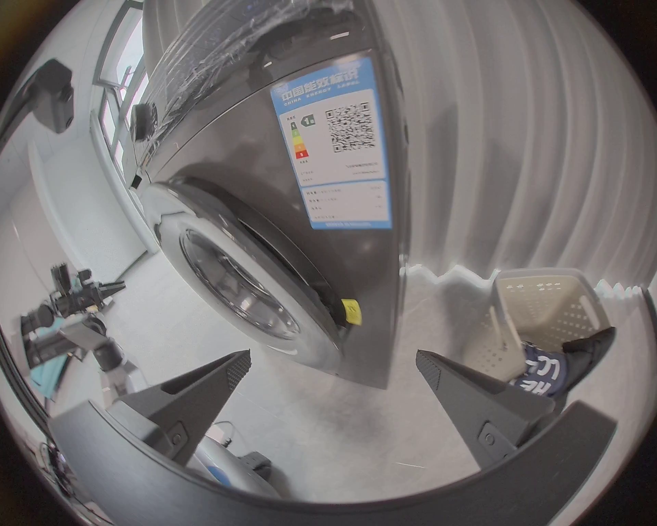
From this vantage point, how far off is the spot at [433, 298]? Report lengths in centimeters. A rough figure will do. About 72 cm.
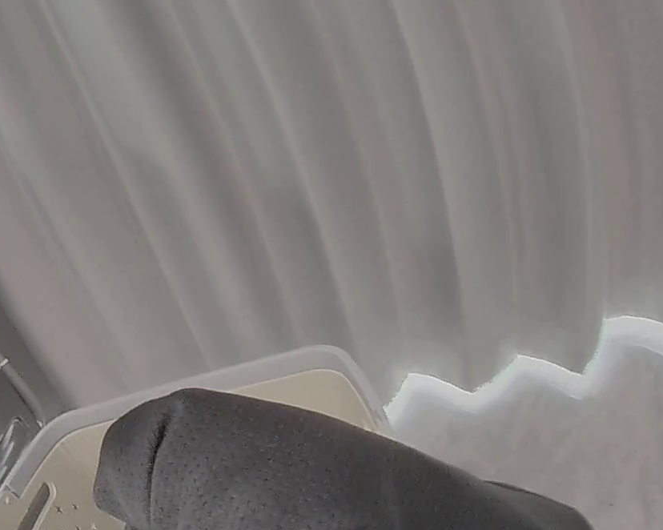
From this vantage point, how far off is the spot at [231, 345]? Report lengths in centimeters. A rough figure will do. About 76 cm.
